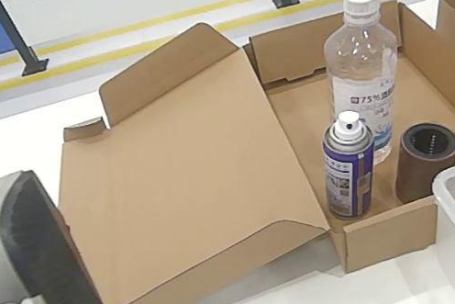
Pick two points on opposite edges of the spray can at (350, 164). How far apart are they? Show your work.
True size ≈ 4.2 cm
Edges: (325, 164), (373, 164)
Size in the image = 373 - 325 = 48 px
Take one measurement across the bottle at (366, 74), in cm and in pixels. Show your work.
True size ≈ 6.0 cm
Edges: (328, 74), (394, 74)
Size in the image = 394 - 328 = 66 px
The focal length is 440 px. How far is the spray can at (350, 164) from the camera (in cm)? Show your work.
Distance from the camera = focal length × true size / size in the image = 440 × 4.2 / 48 = 38.5 cm
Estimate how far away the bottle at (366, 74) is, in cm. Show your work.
Distance from the camera = focal length × true size / size in the image = 440 × 6.0 / 66 = 40.0 cm
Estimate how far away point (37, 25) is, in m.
2.410
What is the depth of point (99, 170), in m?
0.530
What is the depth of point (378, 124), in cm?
42.8
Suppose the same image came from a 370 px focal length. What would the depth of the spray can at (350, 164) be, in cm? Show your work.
Distance from the camera = focal length × true size / size in the image = 370 × 4.2 / 48 = 32.4 cm
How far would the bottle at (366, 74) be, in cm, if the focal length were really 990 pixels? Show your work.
Distance from the camera = focal length × true size / size in the image = 990 × 6.0 / 66 = 90.0 cm
